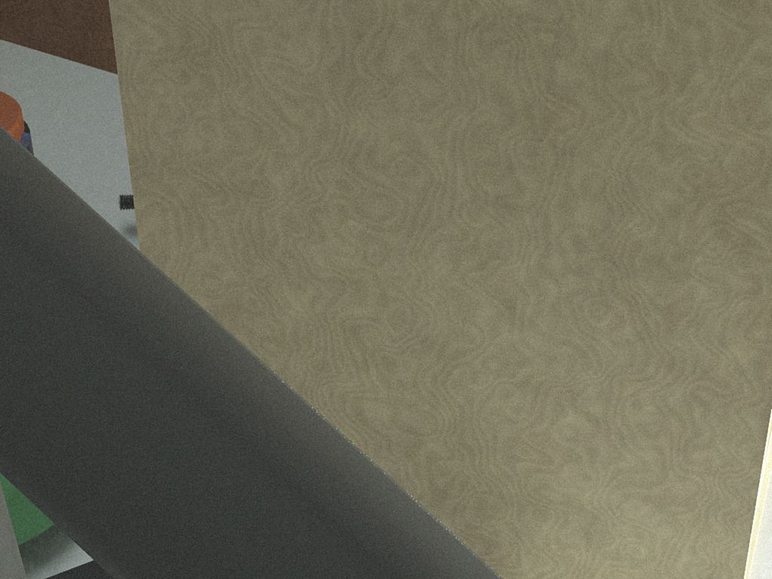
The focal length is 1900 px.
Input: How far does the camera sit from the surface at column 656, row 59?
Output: 30.8 in
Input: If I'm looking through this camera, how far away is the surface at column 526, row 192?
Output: 33.3 in
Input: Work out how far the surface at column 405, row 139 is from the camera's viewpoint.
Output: 33.4 in
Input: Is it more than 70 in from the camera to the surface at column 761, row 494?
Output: no
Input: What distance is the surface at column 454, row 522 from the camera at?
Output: 39.3 in
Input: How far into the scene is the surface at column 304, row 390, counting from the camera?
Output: 38.1 in
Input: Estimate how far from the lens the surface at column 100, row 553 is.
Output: 21.1 in
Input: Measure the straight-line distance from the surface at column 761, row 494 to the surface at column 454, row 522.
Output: 9.6 in
